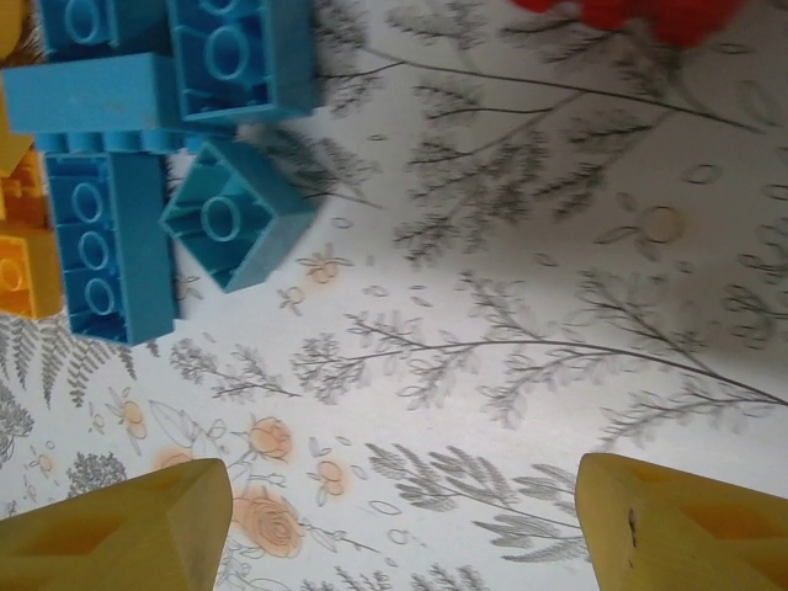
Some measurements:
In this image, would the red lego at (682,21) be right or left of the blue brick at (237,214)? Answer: right
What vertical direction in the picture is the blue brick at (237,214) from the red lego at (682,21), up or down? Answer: down
